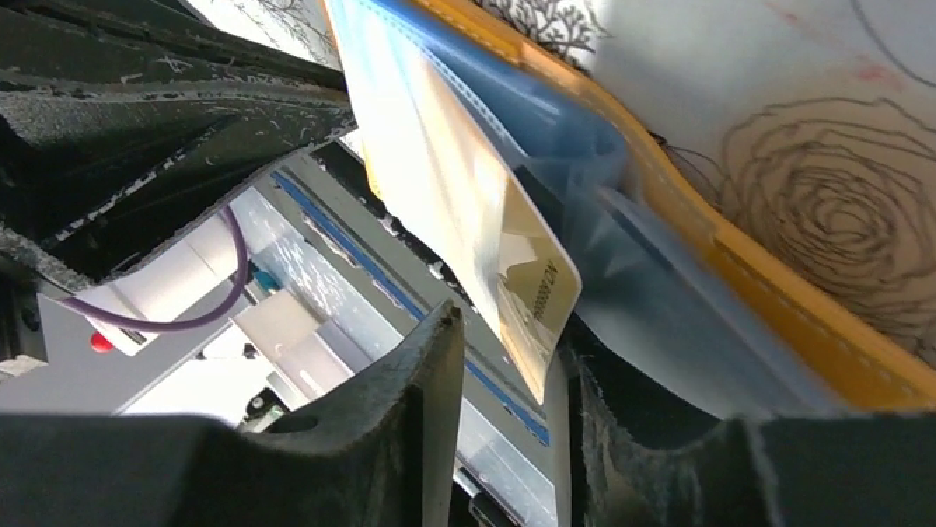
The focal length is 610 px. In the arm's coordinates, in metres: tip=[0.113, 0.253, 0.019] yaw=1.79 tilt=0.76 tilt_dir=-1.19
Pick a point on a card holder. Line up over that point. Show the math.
Card holder: at (882, 380)
Spot straight below the gripper: (544, 268)
Gap right in the image ≈ 0.065 m
Gap up in the image ≈ 0.053 m, ignoring height (the point only appears below the landing spot because of the viewpoint)
Image right, in the arm's axes = (cos(yaw), sin(yaw)) = (cos(1.79), sin(1.79)) = (-0.217, 0.976)
Image up, in the arm's axes = (-sin(yaw), cos(yaw)) = (-0.976, -0.217)
Move = gap right × image right + gap up × image up = 0.065 × (-0.217, 0.976) + 0.053 × (-0.976, -0.217) = (-0.066, 0.052) m
New position = tip + move = (0.113, 0.253) + (-0.066, 0.052) = (0.047, 0.305) m
Length of the move = √((-0.066)² + 0.052²) = 0.084 m
Lined up already (within 0.02 m)? 0.084 ≥ 0.02, so no
